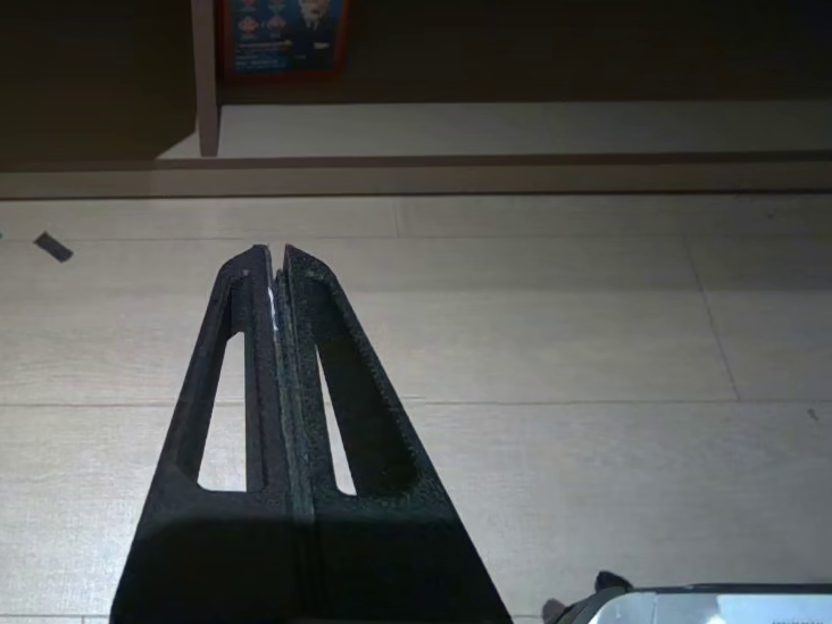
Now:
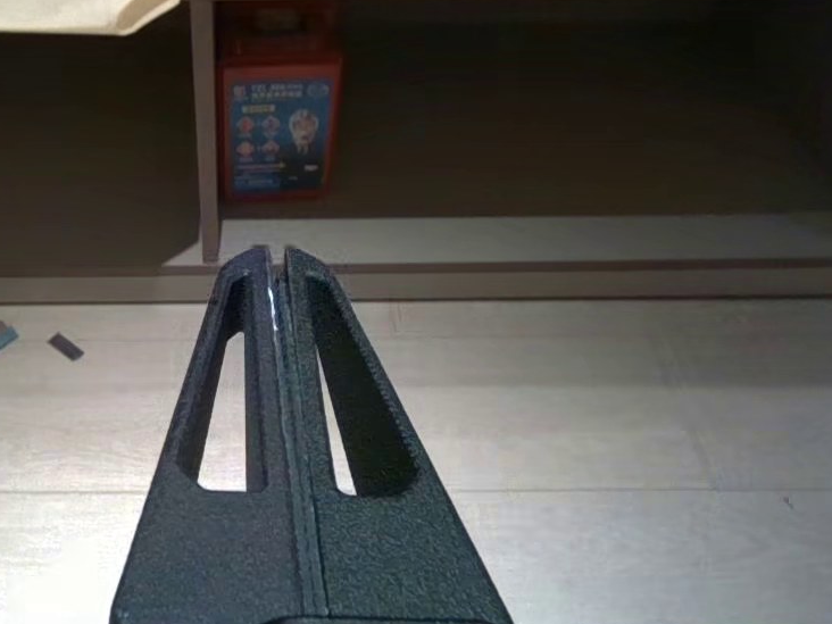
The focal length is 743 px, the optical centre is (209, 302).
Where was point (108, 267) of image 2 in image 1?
[96, 161]
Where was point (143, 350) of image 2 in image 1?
[137, 250]
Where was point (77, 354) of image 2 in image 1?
[66, 255]
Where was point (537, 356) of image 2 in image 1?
[559, 257]
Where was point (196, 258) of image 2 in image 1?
[193, 151]
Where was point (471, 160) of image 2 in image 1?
[500, 35]
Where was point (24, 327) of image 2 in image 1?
[8, 226]
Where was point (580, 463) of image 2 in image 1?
[598, 373]
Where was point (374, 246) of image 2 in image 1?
[389, 136]
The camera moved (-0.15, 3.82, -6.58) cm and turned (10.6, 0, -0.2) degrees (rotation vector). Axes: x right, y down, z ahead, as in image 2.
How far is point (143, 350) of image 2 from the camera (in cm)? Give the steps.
Same point in image 1: (137, 250)
Lens distortion: small
Corrected for the turn = (137, 250) rotated by (-10.6, 0, 0.2) degrees = (137, 388)
Parallax in y = 388 - 350 = 38 px
Pixels from centre = 388 - 302 = 86 px
Depth = (focal length × move down - pixels from centre × move ahead) / parallax = (743 × 3.82 - 86 × (-6.58)) / 38 = (2838.26 - (-565.88)) / 38 = 3404.14 / 38 = 89.6 cm
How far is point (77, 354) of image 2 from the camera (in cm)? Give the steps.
Same point in image 1: (66, 255)
Lens distortion: small
Corrected for the turn = (66, 255) rotated by (-10.6, 0, 0.2) degrees = (65, 392)
Parallax in y = 392 - 354 = 38 px
Pixels from centre = 392 - 302 = 90 px
Depth = (focal length × move down - pixels from centre × move ahead) / parallax = (743 × 3.82 - 90 × (-6.58)) / 38 = (2838.26 - (-592.2)) / 38 = 3430.46 / 38 = 90.3 cm
